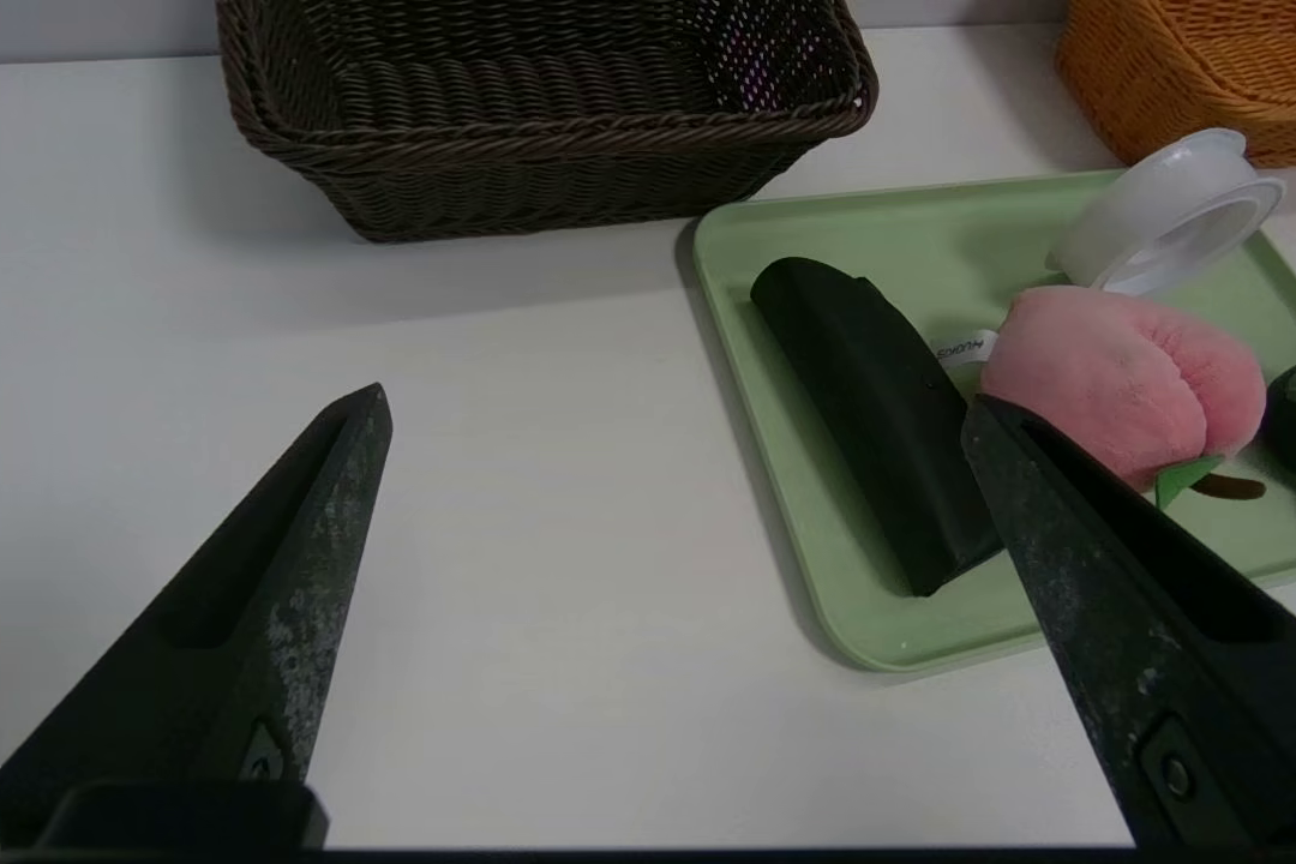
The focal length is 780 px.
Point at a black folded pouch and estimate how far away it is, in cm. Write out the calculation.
Position in the image: (880, 408)
Edges: (809, 260), (975, 564)
Size in the image = √((975 − 809)² + (564 − 260)²) = 346 px
Real size ≈ 16.7 cm
Depth = focal length × real size / size in the image = 780 × 16.7 / 346 = 37.6 cm
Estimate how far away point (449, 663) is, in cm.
32.2
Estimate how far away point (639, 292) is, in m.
0.426
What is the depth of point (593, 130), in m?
0.337
